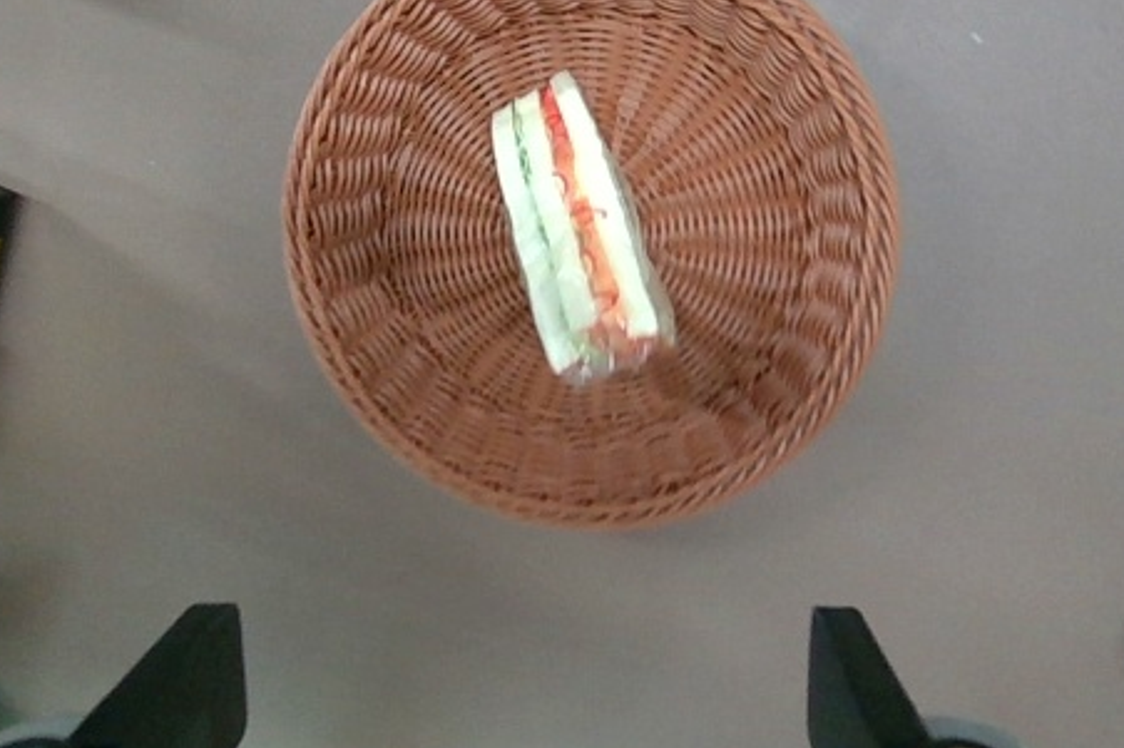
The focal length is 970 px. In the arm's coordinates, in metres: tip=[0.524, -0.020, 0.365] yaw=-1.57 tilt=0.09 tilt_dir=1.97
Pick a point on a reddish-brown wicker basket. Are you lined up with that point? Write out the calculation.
Reddish-brown wicker basket: at (734, 113)
Going straight down, the gripper lands at: (621, 324)
Error right in the picture ≈ 0.049 m
Error up in the picture ≈ 0.084 m
Picture right, in the arm's axes = (cos(yaw), sin(yaw)) = (cos(-1.57), sin(-1.57)) = (0.001, -1.000)
Picture up, in the arm's axes = (-sin(yaw), cos(yaw)) = (1.000, 0.001)
Move = error right × picture right + error up × picture up = 0.049 × (0.001, -1.000) + 0.084 × (1.000, 0.001) = (0.084, -0.049) m
Goal = tip + move = (0.524, -0.020) + (0.084, -0.049) = (0.608, -0.069) m
Length of the move = √(0.084² + (-0.049)²) = 0.097 m
Lined up (within 0.02 m)? 0.097 ≥ 0.02, so no
